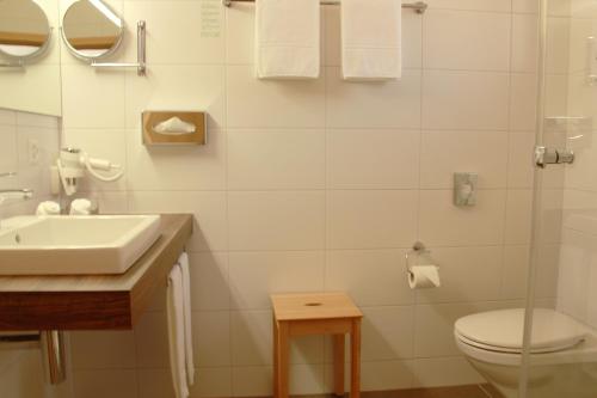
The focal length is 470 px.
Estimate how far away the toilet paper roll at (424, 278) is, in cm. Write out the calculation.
Opposite edges: (407, 276), (440, 276)
Physical size ≈ 13.8 cm
Apparent size = 440 − 407 = 33 px
Distance = focal length × physical size ÷ apparent size = 470 × 13.8 ÷ 33 = 196.5 cm
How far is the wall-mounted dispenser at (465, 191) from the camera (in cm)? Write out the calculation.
Opposite edges: (465, 172), (465, 206)
Physical size ≈ 15.6 cm
Apparent size = 206 − 172 = 34 px
Distance = focal length × physical size ÷ apparent size = 470 × 15.6 ÷ 34 = 215.6 cm
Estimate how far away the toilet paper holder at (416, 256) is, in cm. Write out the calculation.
Opposite edges: (421, 241), (406, 272)
Physical size ≈ 15.7 cm
Apparent size = √((421 − 406)² + (272 − 241)²) = 34 px
Distance = focal length × physical size ÷ apparent size = 470 × 15.7 ÷ 34 = 217.0 cm
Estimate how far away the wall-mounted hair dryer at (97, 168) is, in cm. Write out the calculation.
Opposite edges: (52, 174), (122, 174)
Physical size ≈ 28.3 cm
Apparent size = 122 − 52 = 70 px
Distance = focal length × physical size ÷ apparent size = 470 × 28.3 ÷ 70 = 190.0 cm
